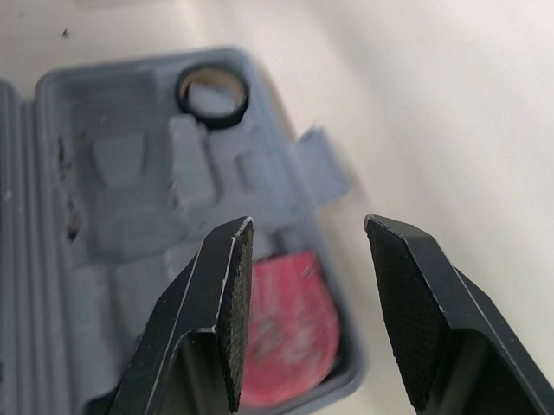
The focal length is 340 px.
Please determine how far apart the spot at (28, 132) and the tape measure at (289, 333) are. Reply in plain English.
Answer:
The estimated distance from the tape measure at (289, 333) to the spot at (28, 132) is 15.6 centimeters.
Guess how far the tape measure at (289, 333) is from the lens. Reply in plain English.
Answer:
The distance from the camera to the tape measure at (289, 333) is 14.1 centimeters.
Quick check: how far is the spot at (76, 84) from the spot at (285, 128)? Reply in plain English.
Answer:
The 3D distance between the spot at (76, 84) and the spot at (285, 128) comes to 11.8 centimeters.
